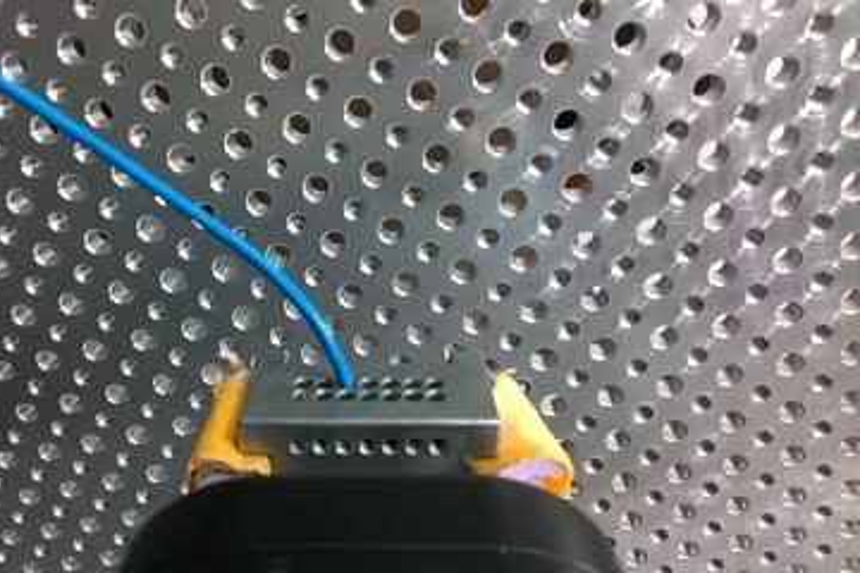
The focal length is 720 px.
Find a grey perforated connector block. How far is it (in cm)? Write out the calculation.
Pixel: (407, 423)
Edge pixels: (242, 414), (498, 414)
Apparent size = 498 − 242 = 256 px
Physical size ≈ 3.9 cm
Depth = focal length × physical size ÷ apparent size = 720 × 3.9 ÷ 256 = 11.0 cm
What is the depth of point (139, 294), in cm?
26.0
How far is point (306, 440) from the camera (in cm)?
11.1
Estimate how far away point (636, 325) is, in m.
0.247
